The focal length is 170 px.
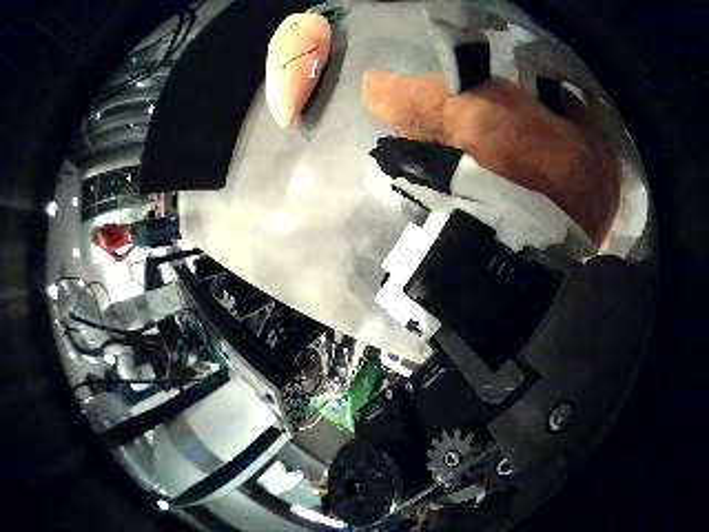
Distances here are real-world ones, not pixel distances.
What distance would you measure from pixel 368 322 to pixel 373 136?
6.08 inches

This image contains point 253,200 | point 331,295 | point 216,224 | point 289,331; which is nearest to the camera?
point 331,295

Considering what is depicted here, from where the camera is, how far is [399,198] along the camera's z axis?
11.0 centimetres

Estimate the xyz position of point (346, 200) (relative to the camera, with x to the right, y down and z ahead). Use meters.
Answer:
(-0.004, -0.049, 0.129)

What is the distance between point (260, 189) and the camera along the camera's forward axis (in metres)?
0.173

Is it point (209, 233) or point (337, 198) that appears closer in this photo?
point (337, 198)

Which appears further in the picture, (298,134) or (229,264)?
(229,264)

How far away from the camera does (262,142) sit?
0.157 m

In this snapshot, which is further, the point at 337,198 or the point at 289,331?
the point at 289,331

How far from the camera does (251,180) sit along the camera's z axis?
0.584ft

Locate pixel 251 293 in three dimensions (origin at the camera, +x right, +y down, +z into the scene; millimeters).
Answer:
(-198, 63, 297)

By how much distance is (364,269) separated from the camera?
0.444 ft

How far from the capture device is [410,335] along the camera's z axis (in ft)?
0.423

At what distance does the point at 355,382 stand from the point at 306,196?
1.003 meters

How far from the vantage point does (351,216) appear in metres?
0.130

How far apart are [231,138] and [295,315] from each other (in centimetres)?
70.0

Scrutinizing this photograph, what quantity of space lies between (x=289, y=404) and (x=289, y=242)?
225 mm

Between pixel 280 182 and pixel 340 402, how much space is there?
1067 millimetres

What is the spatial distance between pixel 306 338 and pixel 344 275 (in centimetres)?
46.0

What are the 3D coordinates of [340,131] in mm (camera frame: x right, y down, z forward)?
(-9, -108, 116)

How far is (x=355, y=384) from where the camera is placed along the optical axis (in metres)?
0.809

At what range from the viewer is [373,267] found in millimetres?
131

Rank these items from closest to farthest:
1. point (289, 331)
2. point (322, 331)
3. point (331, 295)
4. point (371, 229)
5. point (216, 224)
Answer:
point (371, 229) < point (331, 295) < point (216, 224) < point (322, 331) < point (289, 331)
